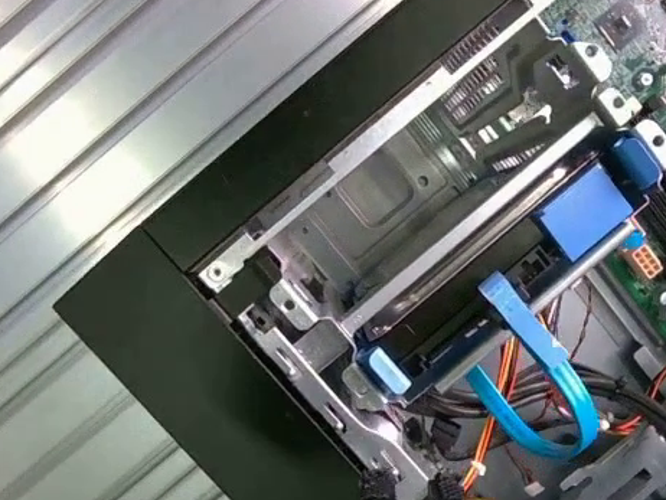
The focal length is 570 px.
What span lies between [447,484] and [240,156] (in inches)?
4.15

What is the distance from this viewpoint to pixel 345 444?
175mm

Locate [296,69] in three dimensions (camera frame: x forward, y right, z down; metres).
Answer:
(0.334, -0.021, -0.103)

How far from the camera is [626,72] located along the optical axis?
0.321 metres

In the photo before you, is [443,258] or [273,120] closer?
[273,120]

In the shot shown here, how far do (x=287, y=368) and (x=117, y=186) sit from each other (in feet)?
0.687

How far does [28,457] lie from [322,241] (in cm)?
21.9

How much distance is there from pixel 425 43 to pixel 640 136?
77mm

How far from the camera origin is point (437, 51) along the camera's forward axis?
164 millimetres

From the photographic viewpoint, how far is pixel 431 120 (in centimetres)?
33.4

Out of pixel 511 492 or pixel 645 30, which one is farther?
pixel 511 492

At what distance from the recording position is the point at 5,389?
1.114 ft

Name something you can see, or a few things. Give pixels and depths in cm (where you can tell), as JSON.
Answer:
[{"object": "grey metal drive cage", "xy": [330, 363], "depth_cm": 19.0}, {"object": "thin light-blue flat cable", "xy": [585, 414]}]

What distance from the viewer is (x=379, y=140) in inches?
6.74

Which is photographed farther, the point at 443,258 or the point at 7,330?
the point at 7,330

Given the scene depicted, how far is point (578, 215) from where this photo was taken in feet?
0.599

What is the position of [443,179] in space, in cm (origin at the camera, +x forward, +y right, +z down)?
(33.5, 6.5, -4.1)

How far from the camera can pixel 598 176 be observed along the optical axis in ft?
0.597
